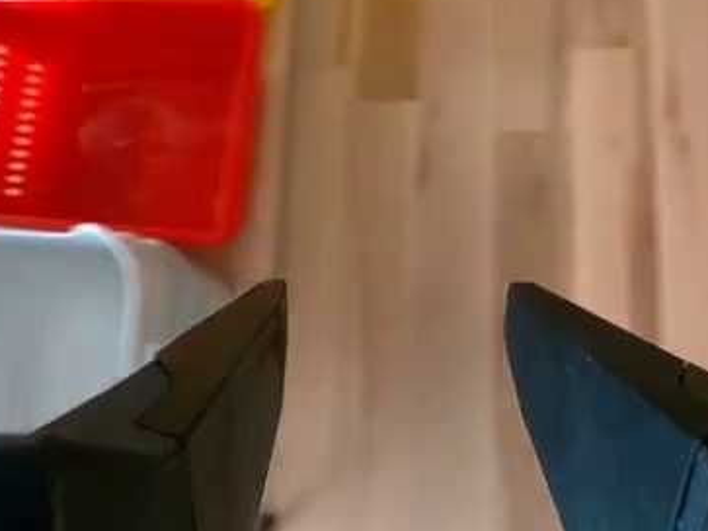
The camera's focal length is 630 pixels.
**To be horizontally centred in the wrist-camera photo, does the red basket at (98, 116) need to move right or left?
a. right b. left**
a.

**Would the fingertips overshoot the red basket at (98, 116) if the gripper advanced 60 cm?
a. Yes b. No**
a.

